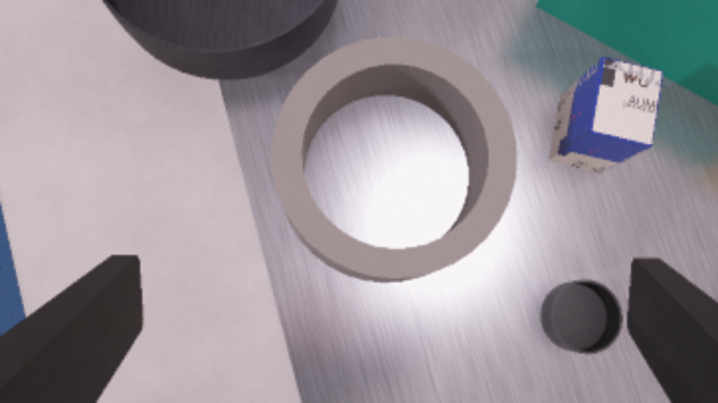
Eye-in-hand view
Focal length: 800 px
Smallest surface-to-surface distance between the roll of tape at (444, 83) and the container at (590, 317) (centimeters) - 4.2 centimeters
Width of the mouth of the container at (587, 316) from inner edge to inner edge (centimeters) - 3.0 centimeters
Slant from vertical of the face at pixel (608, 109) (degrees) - 90 deg
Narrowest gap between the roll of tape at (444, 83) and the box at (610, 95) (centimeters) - 2.7 centimeters
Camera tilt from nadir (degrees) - 8 deg
